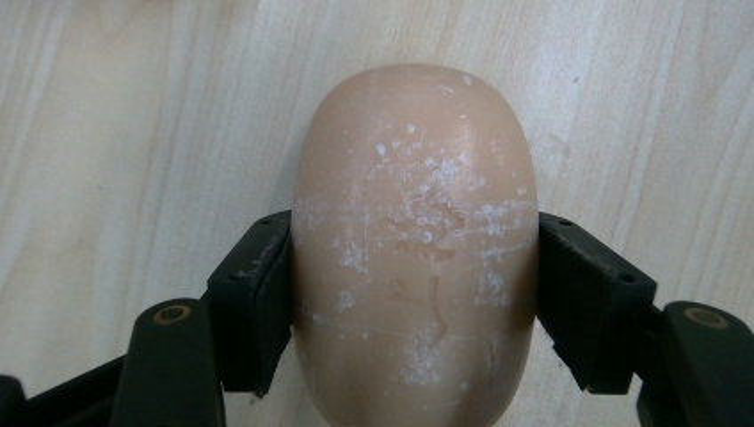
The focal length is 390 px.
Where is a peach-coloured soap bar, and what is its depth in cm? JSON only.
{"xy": [415, 205], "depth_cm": 7.3}
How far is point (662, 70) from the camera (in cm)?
11.5
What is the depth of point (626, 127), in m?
0.12
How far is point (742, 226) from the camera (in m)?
0.12
